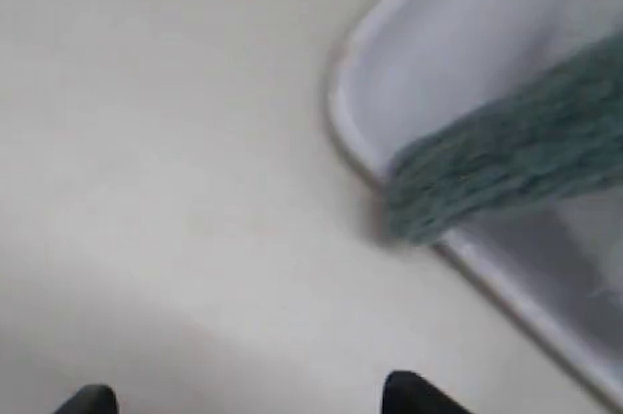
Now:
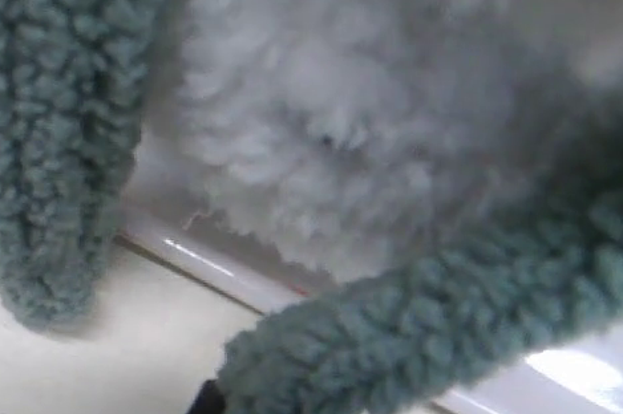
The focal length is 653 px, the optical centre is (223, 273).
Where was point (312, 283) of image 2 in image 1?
[595, 332]
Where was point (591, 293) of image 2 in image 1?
out of view
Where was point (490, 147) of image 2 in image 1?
out of view
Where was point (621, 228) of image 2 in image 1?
out of view
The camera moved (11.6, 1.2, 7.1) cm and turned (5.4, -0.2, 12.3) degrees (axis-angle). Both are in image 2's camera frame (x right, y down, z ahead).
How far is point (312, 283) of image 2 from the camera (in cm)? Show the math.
Match in image 1: (595, 332)
Lens distortion: small
Corrected for the turn = (595, 332) rotated by (-5.4, 0.2, -12.3) degrees = (611, 312)
Shift in x = 611 - 312 = 299 px
Pixels from centre = 611 - 223 = 388 px
Depth = (focal length · move right - pixels from centre · move ahead) / shift = (653 · 11.6 - 388 · 7.1) / 299 = (7574.8 - 2754.8) / 299 = 4820 / 299 = 16.1 cm
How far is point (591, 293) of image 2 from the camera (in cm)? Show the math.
Match in image 1: out of view, so can't triangulate
Estimated depth ≈ 7.7 cm
